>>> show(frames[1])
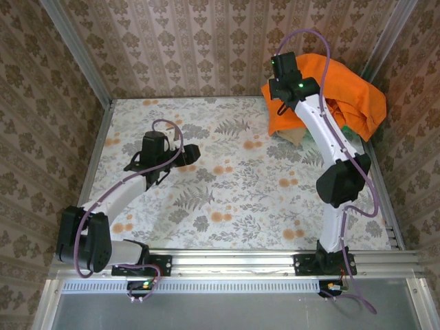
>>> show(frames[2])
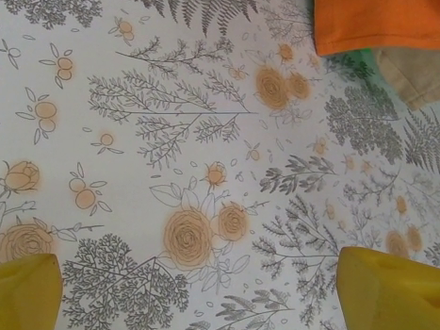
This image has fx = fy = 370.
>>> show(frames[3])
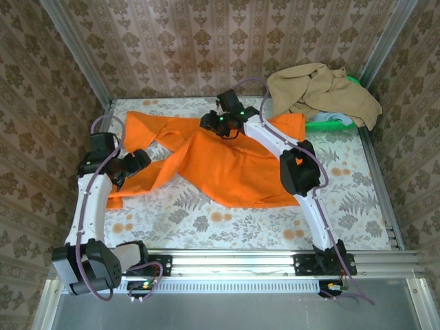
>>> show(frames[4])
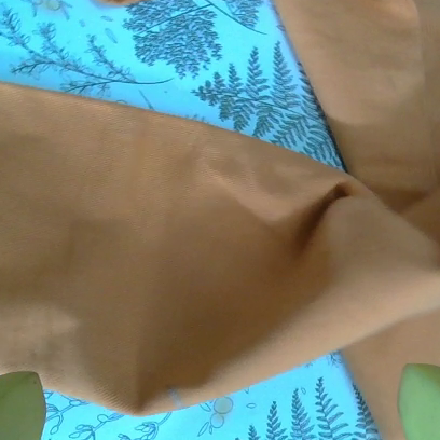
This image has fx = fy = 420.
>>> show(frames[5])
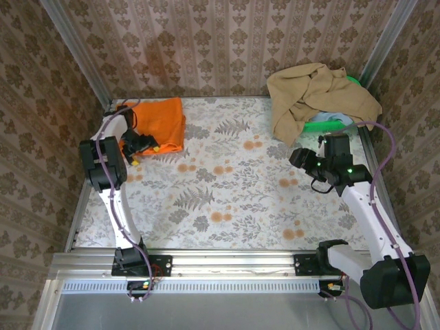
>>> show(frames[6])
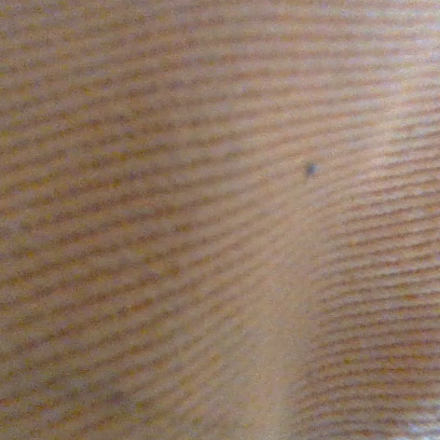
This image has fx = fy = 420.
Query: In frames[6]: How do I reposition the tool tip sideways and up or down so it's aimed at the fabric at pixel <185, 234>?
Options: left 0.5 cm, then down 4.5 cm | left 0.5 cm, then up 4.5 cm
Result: left 0.5 cm, then up 4.5 cm
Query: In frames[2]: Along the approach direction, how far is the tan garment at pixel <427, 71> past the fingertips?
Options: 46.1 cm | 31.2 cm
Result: 31.2 cm
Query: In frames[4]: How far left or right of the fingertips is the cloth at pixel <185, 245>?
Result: left 1.7 cm
